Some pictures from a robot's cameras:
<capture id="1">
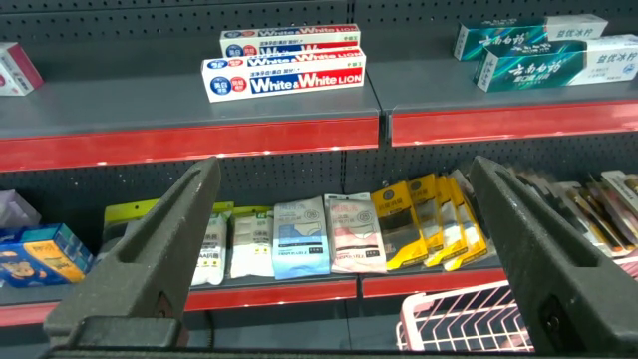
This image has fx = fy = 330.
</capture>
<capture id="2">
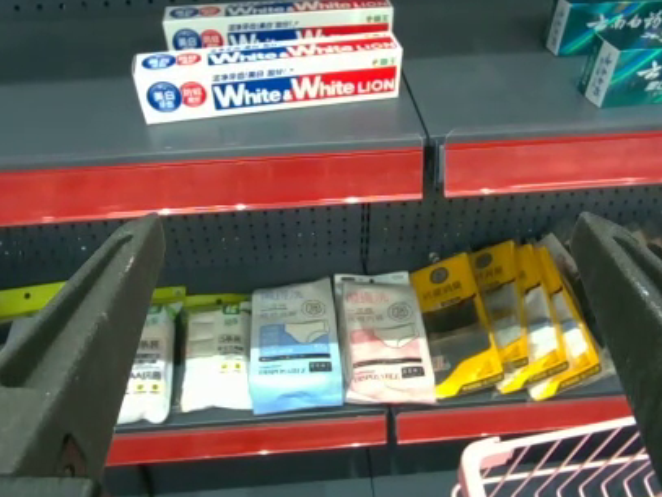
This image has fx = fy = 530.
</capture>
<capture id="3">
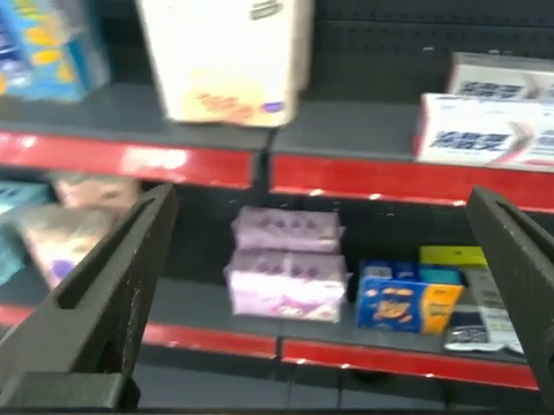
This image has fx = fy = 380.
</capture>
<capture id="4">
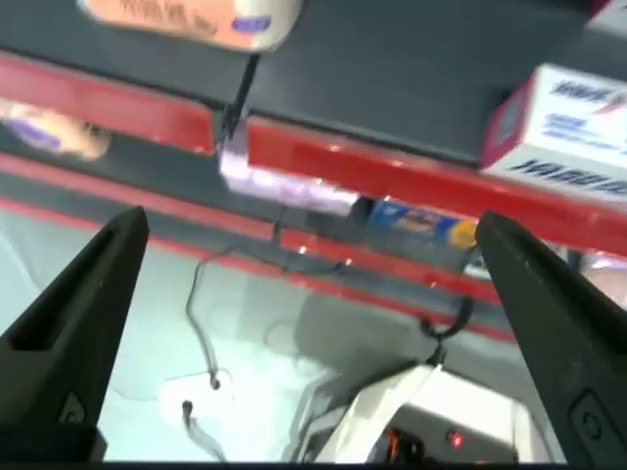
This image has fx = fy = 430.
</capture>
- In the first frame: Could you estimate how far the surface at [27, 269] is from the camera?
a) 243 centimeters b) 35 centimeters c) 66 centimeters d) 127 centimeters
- c) 66 centimeters
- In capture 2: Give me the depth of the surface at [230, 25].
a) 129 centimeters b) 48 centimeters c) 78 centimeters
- b) 48 centimeters
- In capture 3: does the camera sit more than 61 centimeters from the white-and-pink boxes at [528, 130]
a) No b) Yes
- a) No
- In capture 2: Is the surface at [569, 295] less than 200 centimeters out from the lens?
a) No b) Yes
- b) Yes
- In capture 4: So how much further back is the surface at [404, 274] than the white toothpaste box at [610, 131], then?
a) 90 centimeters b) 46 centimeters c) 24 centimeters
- b) 46 centimeters
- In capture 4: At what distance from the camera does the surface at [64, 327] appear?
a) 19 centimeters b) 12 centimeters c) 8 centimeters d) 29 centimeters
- c) 8 centimeters
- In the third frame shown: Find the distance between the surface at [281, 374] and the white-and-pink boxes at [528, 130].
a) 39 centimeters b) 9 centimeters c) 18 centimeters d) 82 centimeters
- d) 82 centimeters
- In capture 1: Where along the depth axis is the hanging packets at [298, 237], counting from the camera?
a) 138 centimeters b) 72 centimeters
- b) 72 centimeters
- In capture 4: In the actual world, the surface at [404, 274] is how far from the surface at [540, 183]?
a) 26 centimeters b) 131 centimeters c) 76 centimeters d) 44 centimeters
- d) 44 centimeters
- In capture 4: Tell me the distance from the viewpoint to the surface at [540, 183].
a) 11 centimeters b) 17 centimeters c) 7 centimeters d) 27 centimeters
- d) 27 centimeters
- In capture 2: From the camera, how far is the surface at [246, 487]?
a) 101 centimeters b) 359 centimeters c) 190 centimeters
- a) 101 centimeters
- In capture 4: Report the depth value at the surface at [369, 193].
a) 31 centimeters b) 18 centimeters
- a) 31 centimeters
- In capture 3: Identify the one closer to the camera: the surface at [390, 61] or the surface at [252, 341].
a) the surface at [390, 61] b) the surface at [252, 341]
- a) the surface at [390, 61]
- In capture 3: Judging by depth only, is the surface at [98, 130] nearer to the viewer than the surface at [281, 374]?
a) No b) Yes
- b) Yes
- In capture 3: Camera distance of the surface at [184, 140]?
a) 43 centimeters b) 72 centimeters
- a) 43 centimeters
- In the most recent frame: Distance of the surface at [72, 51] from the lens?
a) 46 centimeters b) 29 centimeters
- b) 29 centimeters
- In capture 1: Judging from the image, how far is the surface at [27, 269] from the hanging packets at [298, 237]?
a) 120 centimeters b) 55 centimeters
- b) 55 centimeters
